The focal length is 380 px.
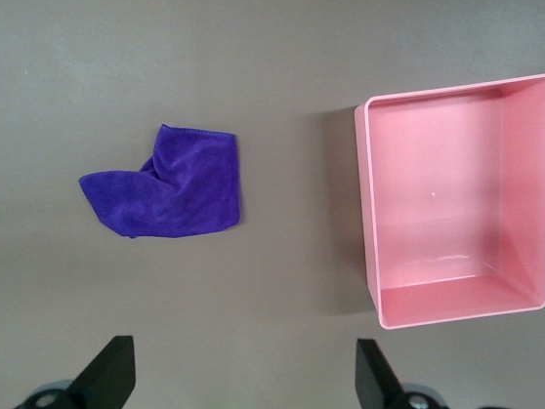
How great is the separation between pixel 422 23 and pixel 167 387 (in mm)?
718

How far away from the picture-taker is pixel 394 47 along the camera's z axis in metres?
0.538

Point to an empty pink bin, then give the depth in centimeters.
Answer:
(458, 304), 55.7 centimeters

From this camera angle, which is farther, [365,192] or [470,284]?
[470,284]

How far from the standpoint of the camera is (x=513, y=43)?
53.9cm

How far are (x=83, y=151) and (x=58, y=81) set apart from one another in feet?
0.341

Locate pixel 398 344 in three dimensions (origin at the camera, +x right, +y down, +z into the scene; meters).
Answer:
(0.219, 0.244, 0.653)

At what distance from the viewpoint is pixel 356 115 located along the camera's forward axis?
0.536 m

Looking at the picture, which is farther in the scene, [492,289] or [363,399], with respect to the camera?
[492,289]

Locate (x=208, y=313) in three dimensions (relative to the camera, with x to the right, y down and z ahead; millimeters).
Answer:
(-108, 185, 635)

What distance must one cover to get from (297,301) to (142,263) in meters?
0.263

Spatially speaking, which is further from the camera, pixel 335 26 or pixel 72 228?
pixel 72 228

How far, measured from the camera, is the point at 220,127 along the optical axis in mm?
563

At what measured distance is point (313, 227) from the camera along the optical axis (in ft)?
1.972

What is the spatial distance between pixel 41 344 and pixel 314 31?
674 mm

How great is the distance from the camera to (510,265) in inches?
23.45

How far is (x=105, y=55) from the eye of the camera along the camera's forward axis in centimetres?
53.6

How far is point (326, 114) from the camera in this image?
560 mm
